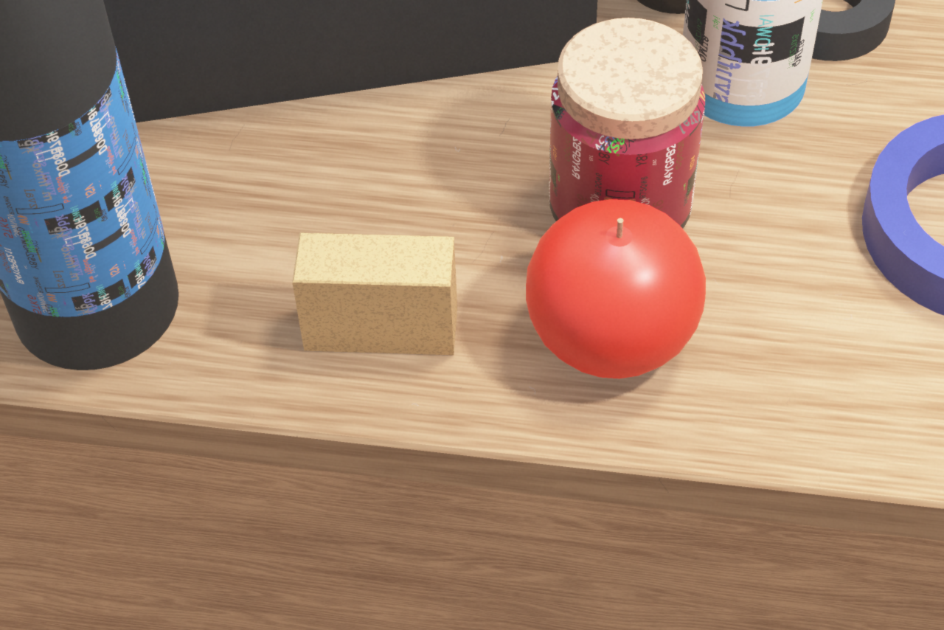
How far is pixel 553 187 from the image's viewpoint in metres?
0.783

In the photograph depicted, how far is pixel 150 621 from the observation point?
157.8cm

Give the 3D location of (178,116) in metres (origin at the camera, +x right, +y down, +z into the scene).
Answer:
(-0.147, -0.099, 0.851)

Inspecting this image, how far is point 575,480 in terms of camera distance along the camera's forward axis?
733mm

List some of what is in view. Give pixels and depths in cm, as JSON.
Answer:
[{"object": "jar", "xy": [626, 119], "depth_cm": 71.7}]

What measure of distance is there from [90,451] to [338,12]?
973 mm

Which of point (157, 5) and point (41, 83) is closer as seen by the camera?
point (41, 83)

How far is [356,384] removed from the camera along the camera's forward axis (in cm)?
75.1

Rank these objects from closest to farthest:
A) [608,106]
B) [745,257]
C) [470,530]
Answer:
1. [608,106]
2. [745,257]
3. [470,530]

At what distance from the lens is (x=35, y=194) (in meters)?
0.663

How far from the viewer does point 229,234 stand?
0.804 m

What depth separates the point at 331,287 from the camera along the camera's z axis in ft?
2.372

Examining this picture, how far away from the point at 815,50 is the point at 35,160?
407 mm

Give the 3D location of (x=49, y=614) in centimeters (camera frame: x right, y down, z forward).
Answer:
(-39.3, 27.9, 158.5)

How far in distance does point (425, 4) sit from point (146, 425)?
0.243 metres

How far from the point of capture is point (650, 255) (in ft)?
2.303

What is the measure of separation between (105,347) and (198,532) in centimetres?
91.2

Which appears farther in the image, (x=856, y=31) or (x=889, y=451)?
(x=856, y=31)
